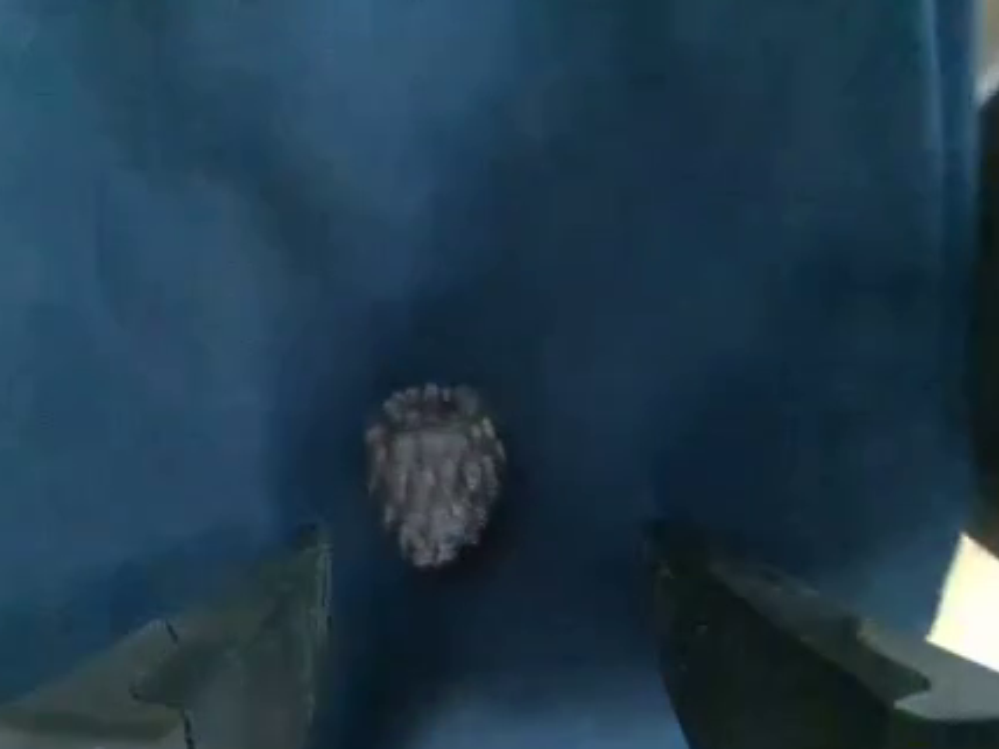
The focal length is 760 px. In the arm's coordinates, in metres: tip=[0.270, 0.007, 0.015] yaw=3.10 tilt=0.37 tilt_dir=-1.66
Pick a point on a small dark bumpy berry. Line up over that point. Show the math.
Small dark bumpy berry: pixel (432, 474)
Going straight down, the gripper lands at: (493, 542)
Error right in the picture ≈ -0.009 m
Error up in the picture ≈ 0.010 m
Picture right, in the arm's axes = (cos(yaw), sin(yaw)) = (cos(3.10), sin(3.10)) = (-0.999, 0.042)
Picture up, in the arm's axes = (-sin(yaw), cos(yaw)) = (-0.042, -0.999)
Move = error right * picture right + error up * picture up = -0.009 * (-0.999, 0.042) + 0.010 * (-0.042, -0.999) = (0.009, -0.010) m
Goal = tip + move = (0.270, 0.007) + (0.009, -0.010) = (0.279, -0.003) m
Length of the move = sqrt(0.009^2 + (-0.010)^2) = 0.013 m
Lined up before the move (within 0.02 m)? 0.013 < 0.02, so yes
